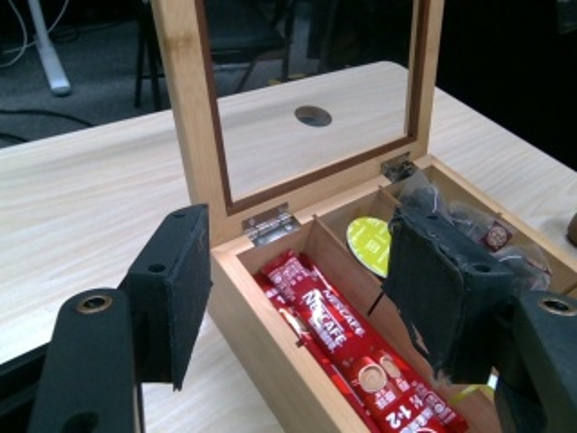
Input: From the camera, how far is the red sachets seen at column 329, row 327?
Output: The camera is 23.9 centimeters from the red sachets seen at column 329, row 327.
Input: Judging from the image, how far is the red sachets seen at column 329, row 327 from the surface at column 265, row 397?
Output: That's roughly 6.7 centimeters.
Input: How far apart, point to point, are the surface at column 91, row 60 and the surface at column 233, row 376?
Output: It's about 183.5 centimeters.
Input: I need the depth offset of the surface at column 91, row 60 relative to the surface at column 233, row 376, please.
Output: About 142.1 centimeters.
Input: Is the surface at column 6, row 323 nearer to the camera than the surface at column 467, row 69, or the other way round?
Output: The surface at column 6, row 323 is closest.
Input: Please tell me whether the surface at column 101, row 58 or the surface at column 265, row 397 is farther from the camera.
Output: The farther one is the surface at column 101, row 58.
Input: What depth would a depth sensor at the camera report for the surface at column 53, row 235?
Output: The surface at column 53, row 235 sits about 31.6 centimeters away.
